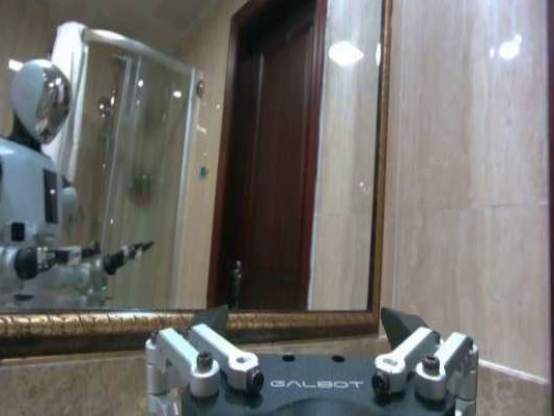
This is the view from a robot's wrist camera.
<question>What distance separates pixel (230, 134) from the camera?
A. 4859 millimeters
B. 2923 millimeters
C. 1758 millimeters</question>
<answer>C.</answer>
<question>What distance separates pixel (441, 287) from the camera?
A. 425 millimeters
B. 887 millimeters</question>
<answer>B.</answer>
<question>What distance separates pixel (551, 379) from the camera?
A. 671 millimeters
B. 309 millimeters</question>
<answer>A.</answer>
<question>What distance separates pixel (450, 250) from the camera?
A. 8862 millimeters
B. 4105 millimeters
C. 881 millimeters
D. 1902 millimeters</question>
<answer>C.</answer>
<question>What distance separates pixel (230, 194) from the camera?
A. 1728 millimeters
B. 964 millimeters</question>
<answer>A.</answer>
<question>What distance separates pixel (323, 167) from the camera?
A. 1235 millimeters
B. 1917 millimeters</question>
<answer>A.</answer>
